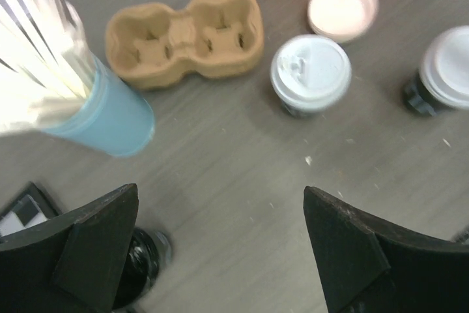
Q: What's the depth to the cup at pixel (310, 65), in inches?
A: 12.6 in from the camera.
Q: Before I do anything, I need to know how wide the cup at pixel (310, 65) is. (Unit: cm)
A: It measures about 8.8 cm.
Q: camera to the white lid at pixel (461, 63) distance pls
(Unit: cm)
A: Depth: 29.5 cm.
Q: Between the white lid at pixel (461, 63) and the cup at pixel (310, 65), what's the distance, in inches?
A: Looks like 6.1 in.
